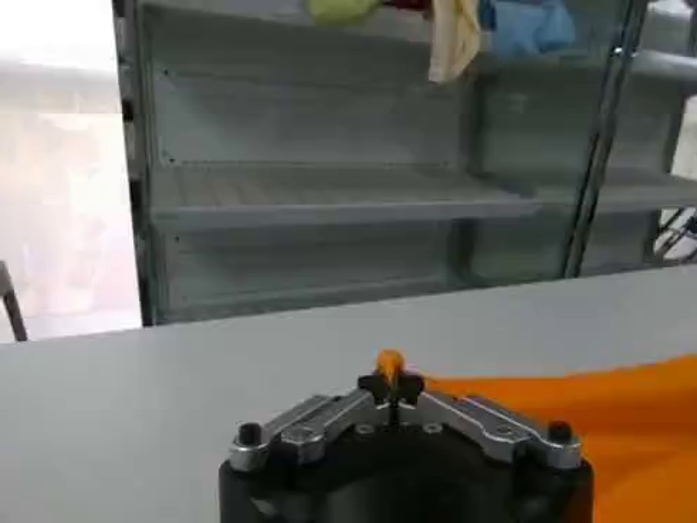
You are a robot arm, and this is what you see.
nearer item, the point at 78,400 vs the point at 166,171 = The point at 78,400.
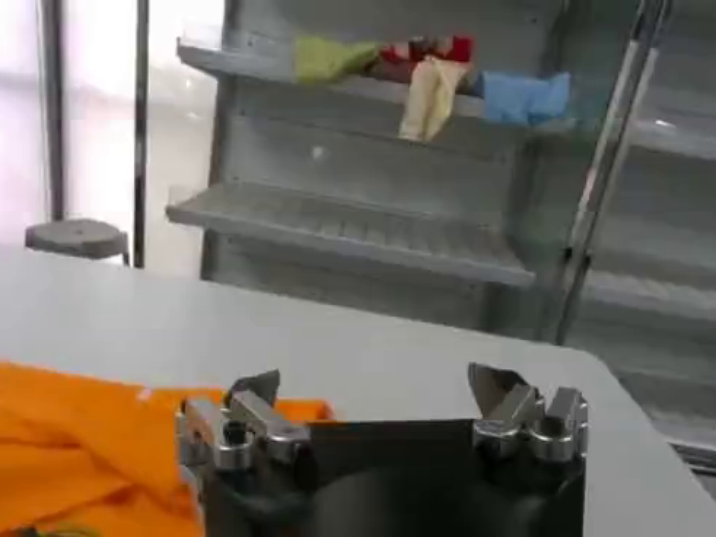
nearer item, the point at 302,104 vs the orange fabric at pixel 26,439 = The orange fabric at pixel 26,439.
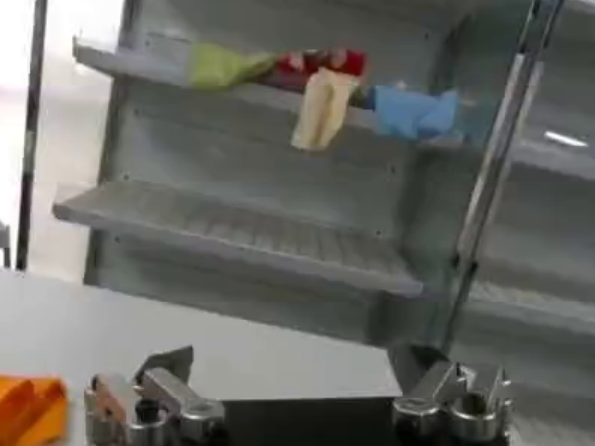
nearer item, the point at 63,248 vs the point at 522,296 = The point at 522,296.
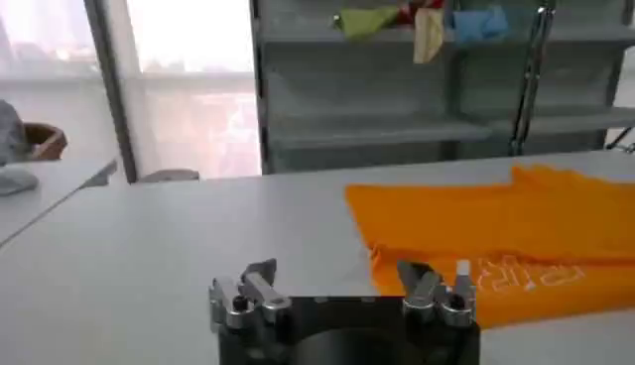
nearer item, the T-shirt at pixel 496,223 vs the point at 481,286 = The point at 481,286.
